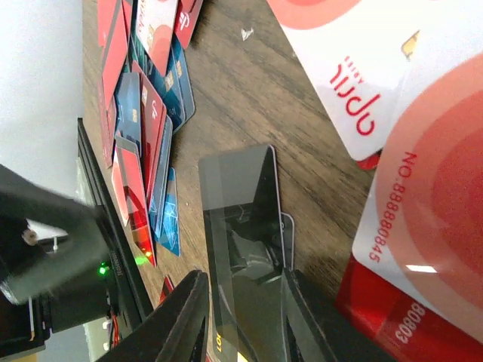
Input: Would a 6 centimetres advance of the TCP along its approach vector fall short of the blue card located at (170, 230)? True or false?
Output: True
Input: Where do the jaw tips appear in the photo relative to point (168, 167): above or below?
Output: The jaw tips appear below point (168, 167) in the photo.
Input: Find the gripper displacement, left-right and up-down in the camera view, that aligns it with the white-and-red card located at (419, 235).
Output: Correction is 3.7 centimetres to the right and 3.5 centimetres up.
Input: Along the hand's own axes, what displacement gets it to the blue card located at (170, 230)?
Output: The fingertips will meet the blue card located at (170, 230) after a gripper-frame move of 4.6 centimetres to the left, 3.4 centimetres down and 8.1 centimetres forward.
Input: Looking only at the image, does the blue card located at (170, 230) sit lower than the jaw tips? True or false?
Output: False.
